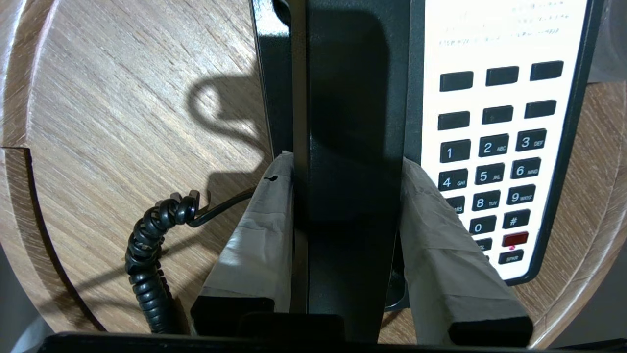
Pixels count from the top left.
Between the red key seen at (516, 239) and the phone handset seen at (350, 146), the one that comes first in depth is the phone handset.
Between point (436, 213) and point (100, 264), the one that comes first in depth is point (436, 213).
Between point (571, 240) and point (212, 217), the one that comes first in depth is point (212, 217).
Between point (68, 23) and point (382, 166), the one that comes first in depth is point (382, 166).
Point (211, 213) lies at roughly 19 centimetres from the camera.
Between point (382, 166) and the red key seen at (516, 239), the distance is 11 centimetres.
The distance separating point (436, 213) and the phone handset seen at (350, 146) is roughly 4 centimetres.
